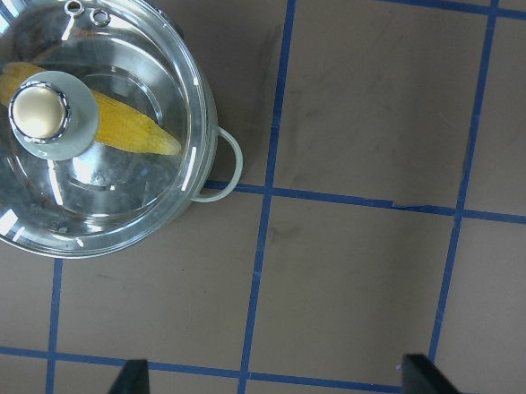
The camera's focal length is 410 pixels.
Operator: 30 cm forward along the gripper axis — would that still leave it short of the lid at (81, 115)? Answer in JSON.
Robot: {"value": false}
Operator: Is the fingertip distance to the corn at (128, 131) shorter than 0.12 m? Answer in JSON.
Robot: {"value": false}
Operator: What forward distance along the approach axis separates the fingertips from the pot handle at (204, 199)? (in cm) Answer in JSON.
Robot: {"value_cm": 23.5}
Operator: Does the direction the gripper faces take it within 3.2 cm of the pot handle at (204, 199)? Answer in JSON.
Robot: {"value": false}
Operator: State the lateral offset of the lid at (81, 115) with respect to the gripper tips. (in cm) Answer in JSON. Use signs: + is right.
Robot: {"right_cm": -13.7}
